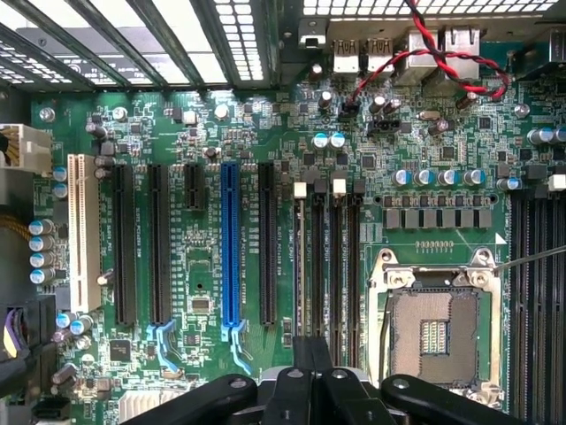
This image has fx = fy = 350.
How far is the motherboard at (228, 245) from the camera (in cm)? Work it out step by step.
Real span ≈ 27.0 cm
Edge pixels: (35, 250), (512, 238)
Span in the image = √((512 − 35)² + (250 − 238)²) = 477 px
Depth = focal length × real span ÷ span in the image = 350 × 27.0 ÷ 477 = 19.8 cm
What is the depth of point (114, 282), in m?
0.194
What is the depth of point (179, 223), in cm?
20.1
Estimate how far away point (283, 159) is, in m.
0.199
